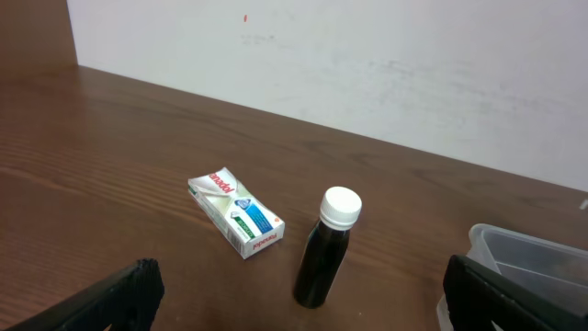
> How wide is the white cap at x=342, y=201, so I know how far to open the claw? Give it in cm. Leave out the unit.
2.8
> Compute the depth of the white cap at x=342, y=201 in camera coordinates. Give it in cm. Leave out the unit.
22.2
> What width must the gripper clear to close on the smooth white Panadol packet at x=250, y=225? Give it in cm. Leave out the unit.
4.9
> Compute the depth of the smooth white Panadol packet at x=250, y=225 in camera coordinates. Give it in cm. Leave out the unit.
29.5
